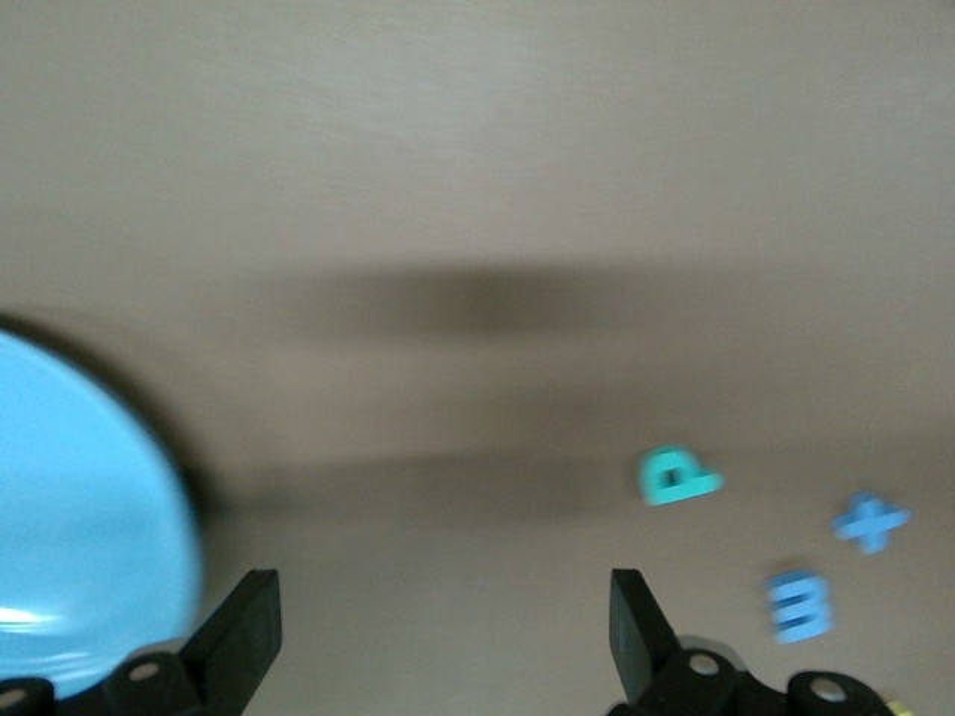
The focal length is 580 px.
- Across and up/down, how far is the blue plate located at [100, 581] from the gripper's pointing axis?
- 6.4 inches left, then 1.8 inches down
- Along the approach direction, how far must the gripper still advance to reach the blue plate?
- Roughly 3.6 inches
